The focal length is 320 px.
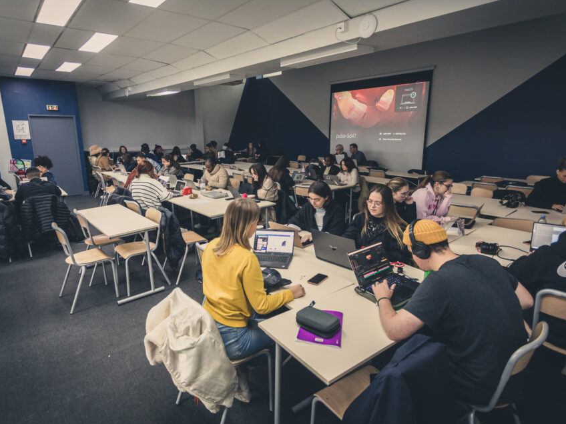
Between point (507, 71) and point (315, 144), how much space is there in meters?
5.64

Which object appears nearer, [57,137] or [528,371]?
[528,371]

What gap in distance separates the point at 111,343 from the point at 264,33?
14.2 feet

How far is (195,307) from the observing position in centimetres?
165

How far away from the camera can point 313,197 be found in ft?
10.5

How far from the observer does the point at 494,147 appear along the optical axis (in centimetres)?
691

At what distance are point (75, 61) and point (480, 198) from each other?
8.05 m

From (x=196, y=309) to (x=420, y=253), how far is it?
1232 millimetres

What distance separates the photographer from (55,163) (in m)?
9.83

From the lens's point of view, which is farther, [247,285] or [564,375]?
[564,375]

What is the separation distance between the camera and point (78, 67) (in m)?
7.22

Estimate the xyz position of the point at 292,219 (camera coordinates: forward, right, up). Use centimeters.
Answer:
(350, 11, -8)

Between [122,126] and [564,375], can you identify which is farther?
[122,126]

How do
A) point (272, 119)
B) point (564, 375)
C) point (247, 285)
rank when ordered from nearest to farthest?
point (247, 285)
point (564, 375)
point (272, 119)

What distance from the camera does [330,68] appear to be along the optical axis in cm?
978

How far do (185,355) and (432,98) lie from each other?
8.09 meters

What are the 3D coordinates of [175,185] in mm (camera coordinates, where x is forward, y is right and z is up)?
(5970, -1965, 500)

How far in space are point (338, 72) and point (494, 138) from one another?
4.82 m

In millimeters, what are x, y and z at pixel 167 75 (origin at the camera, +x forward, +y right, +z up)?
(8140, -2881, 3436)

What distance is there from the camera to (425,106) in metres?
7.71

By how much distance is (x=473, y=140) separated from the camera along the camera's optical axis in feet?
23.6

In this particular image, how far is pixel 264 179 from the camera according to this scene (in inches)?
197

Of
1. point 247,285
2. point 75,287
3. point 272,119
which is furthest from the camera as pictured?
point 272,119
